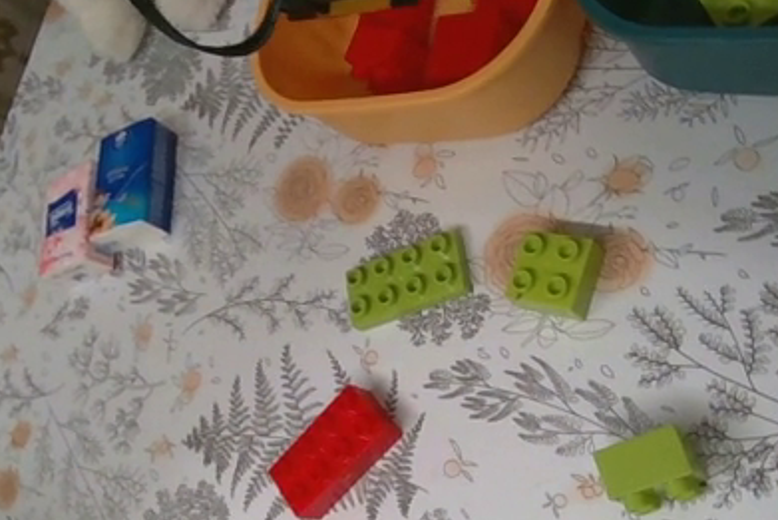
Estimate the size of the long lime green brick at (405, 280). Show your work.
Real span ≈ 6.3 cm
Opposite edges: (348, 301), (466, 259)
Span in the image = sqrt((466 - 348)^2 + (301 - 259)^2) = 125 px
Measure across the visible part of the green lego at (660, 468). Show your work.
Real span ≈ 3.3 cm
Opposite edges: (605, 490), (694, 456)
Span in the image = sqrt((694 - 605)^2 + (490 - 456)^2) = 95 px
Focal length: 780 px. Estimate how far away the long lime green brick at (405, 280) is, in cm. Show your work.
Distance = focal length * real span / span in the image = 780 * 6.3 / 125 = 39.3 cm
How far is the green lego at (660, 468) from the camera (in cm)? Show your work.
Distance = focal length * real span / span in the image = 780 * 3.3 / 95 = 27.1 cm
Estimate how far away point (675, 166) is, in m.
0.328
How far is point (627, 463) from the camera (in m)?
0.284
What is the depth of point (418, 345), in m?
0.381
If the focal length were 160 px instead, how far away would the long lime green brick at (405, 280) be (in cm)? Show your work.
Distance = focal length * real span / span in the image = 160 * 6.3 / 125 = 8.1 cm
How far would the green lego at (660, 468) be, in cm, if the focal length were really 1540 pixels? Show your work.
Distance = focal length * real span / span in the image = 1540 * 3.3 / 95 = 53.5 cm
